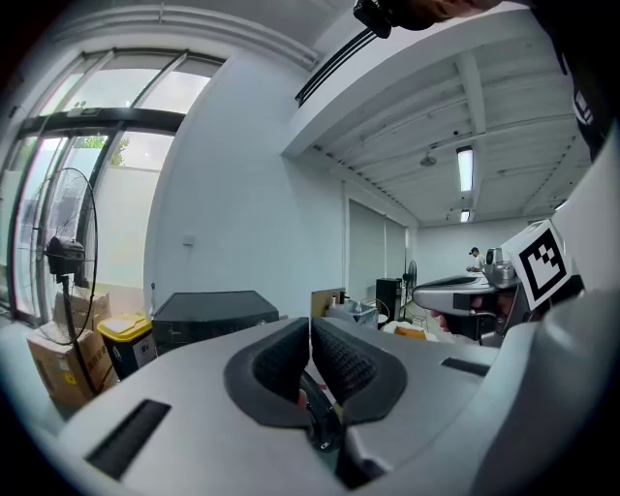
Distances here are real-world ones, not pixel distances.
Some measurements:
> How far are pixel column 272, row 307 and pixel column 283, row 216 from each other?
Close to 1.2m.
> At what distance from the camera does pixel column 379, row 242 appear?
3.4m.
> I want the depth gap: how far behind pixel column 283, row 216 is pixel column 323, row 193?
Pixel column 323, row 193 is 0.4m farther back.
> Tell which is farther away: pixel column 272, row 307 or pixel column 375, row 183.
It would be pixel column 375, row 183.
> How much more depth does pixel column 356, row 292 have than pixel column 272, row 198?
by 1.0m
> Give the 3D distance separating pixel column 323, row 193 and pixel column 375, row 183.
roughly 1.5m
